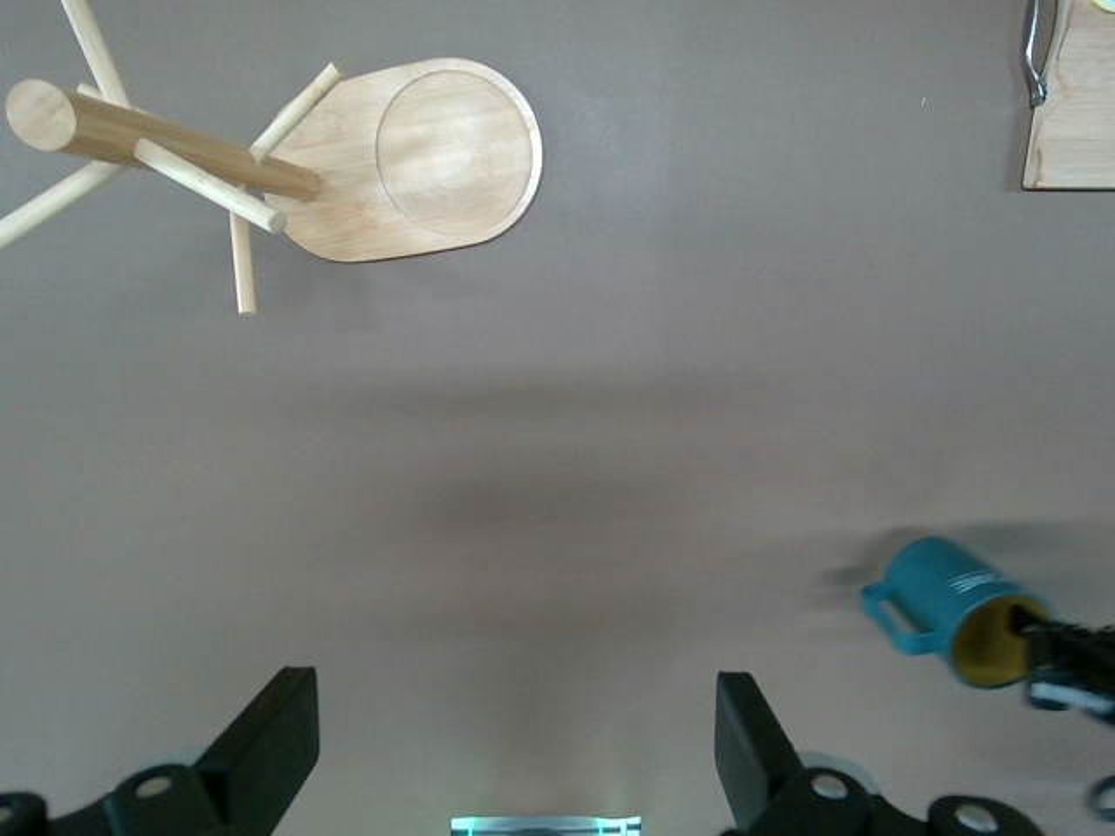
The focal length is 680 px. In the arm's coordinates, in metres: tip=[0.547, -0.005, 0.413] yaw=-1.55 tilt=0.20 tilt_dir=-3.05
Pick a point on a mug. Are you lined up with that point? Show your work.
Mug: pixel (959, 605)
Spot straight below the gripper: (542, 358)
Error right in the picture ≈ 0.298 m
Error up in the picture ≈ -0.160 m
Picture right, in the arm's axes = (cos(yaw), sin(yaw)) = (cos(-1.55), sin(-1.55)) = (0.021, -1.000)
Picture up, in the arm's axes = (-sin(yaw), cos(yaw)) = (1.000, 0.021)
Move = error right × picture right + error up × picture up = 0.298 × (0.021, -1.000) + (-0.160) × (1.000, 0.021) = (-0.154, -0.301) m
New position = tip + move = (0.547, -0.005) + (-0.154, -0.301) = (0.393, -0.306) m
Distance to move = √((-0.154)² + (-0.301)²) = 0.338 m
Lined up (within 0.02 m)? 0.338 ≥ 0.02, so no
